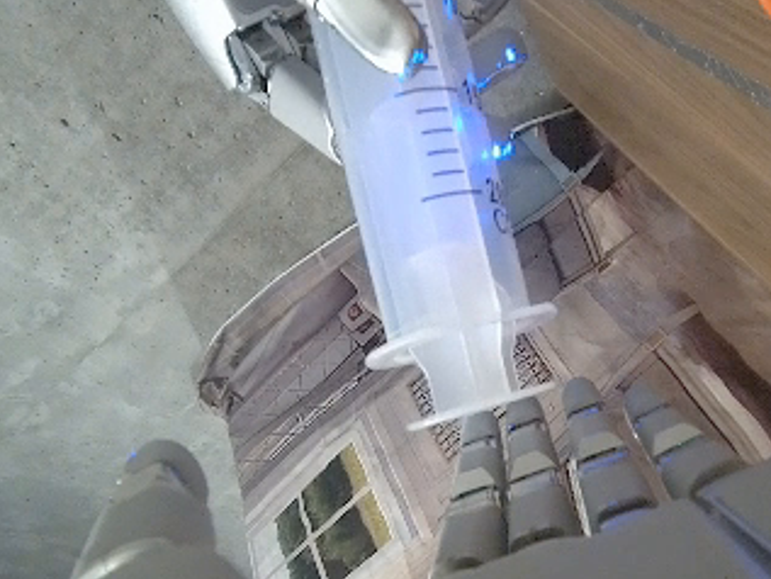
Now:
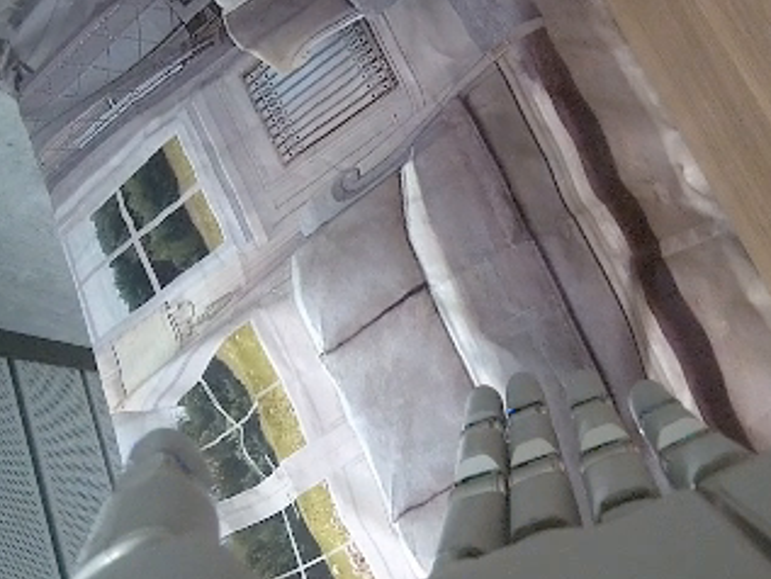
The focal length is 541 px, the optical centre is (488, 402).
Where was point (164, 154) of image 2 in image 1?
[340, 460]
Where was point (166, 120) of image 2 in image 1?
[344, 429]
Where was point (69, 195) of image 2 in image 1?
[258, 501]
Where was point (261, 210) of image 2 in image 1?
[426, 506]
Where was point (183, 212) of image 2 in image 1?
[355, 512]
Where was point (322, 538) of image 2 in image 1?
out of view
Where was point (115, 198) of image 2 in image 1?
[296, 502]
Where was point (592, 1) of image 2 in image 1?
[743, 280]
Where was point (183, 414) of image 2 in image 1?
out of view
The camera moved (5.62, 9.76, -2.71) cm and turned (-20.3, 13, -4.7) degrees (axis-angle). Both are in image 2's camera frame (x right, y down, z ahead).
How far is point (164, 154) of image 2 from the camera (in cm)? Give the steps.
In image 1: (340, 460)
Lens distortion: small, but non-square pixels can throw off triangulation
Estimated depth ≈ 80.1 cm
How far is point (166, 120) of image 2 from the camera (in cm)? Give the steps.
In image 1: (344, 429)
Lens distortion: small, but non-square pixels can throw off triangulation
Estimated depth ≈ 80.6 cm
